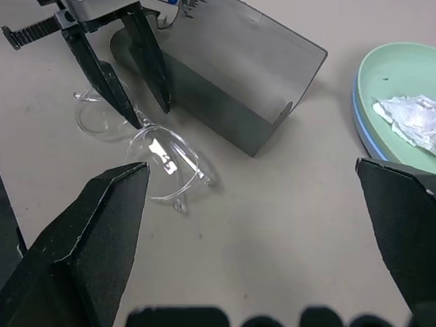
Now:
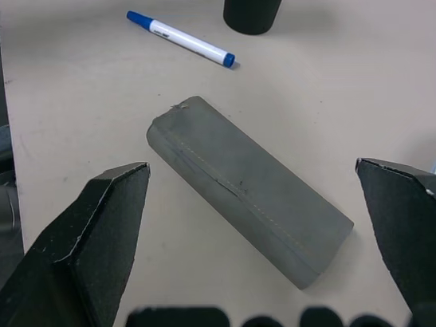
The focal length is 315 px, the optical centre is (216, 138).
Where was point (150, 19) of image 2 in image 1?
out of view
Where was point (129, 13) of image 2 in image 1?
out of view
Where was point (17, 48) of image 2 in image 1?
out of view
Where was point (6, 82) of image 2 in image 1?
out of view
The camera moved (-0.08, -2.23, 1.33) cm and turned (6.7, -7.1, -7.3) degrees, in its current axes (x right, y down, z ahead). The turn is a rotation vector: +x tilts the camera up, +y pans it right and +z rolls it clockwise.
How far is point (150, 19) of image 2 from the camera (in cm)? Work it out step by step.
In image 1: out of view, so can't triangulate
Estimated depth ≈ 31.9 cm
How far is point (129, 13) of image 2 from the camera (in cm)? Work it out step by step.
In image 1: out of view, so can't triangulate
Estimated depth ≈ 32.6 cm
